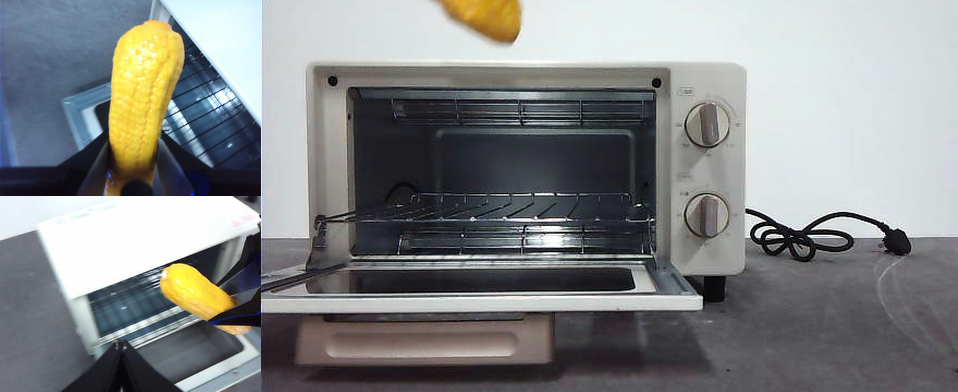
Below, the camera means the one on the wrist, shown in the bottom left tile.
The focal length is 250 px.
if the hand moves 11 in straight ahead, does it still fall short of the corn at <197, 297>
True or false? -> false
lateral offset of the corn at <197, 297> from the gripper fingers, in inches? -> My estimate is 3.4 in right.
